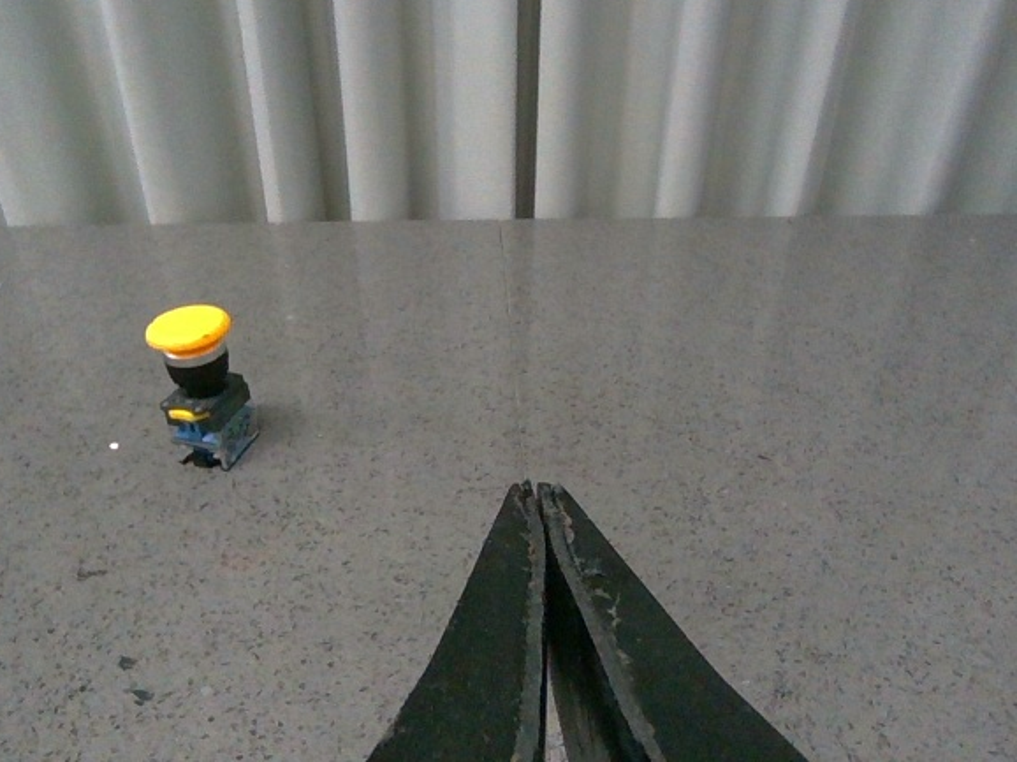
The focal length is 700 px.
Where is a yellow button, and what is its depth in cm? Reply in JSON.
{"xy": [190, 329], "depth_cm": 32.3}
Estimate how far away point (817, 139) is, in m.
0.636
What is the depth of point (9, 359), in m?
0.454
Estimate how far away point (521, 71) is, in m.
0.639
